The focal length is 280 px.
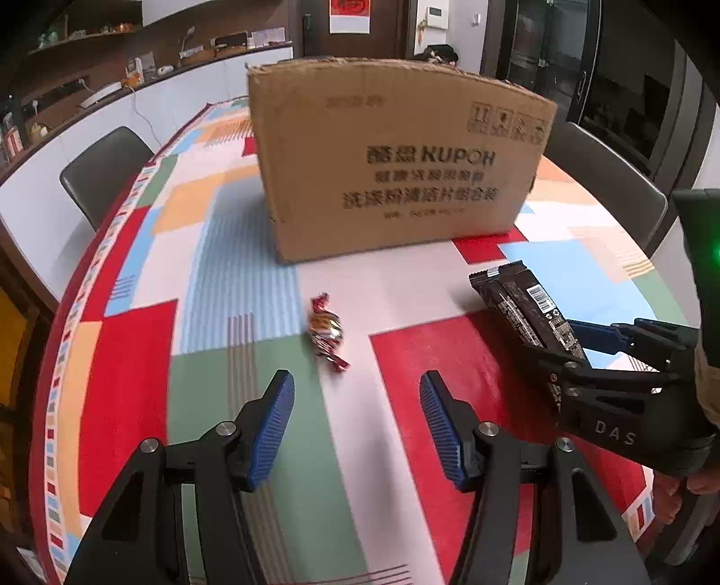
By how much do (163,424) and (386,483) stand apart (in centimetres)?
14.7

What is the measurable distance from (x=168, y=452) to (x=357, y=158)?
0.583 feet

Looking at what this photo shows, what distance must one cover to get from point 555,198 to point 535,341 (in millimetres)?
324

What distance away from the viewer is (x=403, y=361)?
0.573ft

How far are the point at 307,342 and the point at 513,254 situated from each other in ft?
0.69

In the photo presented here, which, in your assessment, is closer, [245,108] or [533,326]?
[533,326]

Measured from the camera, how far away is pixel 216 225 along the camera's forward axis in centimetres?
26.1

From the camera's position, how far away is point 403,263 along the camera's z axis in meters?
0.23

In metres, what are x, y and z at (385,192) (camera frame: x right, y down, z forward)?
(0.020, -0.080, 0.183)

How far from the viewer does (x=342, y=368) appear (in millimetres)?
165

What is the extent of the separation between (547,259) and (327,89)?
259 mm

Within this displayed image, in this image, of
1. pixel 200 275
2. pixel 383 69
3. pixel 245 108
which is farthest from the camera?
pixel 245 108

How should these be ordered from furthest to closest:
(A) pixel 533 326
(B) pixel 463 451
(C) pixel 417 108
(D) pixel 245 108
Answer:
(D) pixel 245 108, (A) pixel 533 326, (C) pixel 417 108, (B) pixel 463 451

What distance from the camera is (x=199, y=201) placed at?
0.29m

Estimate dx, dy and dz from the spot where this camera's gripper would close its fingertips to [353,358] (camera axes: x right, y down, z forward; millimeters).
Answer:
(-2, -1, 44)

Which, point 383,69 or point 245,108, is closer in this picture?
point 383,69

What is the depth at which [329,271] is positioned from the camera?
0.22m

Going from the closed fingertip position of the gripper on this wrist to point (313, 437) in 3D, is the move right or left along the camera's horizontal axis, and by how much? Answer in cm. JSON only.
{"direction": "left", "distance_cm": 2.4}

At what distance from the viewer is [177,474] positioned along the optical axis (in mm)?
58

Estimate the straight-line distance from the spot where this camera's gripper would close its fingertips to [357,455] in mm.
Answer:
49

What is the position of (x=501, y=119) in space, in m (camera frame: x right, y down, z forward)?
(0.104, -0.134, 0.145)

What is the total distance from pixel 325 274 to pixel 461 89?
0.17 meters

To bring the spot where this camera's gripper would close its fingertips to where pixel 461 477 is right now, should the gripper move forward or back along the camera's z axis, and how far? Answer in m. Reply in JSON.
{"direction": "back", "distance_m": 0.071}

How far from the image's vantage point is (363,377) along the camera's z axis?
0.551ft

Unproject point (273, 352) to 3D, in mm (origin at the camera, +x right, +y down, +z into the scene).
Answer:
(-55, 31, 177)

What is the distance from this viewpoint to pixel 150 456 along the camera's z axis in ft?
0.18

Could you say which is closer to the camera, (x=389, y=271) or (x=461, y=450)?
(x=461, y=450)
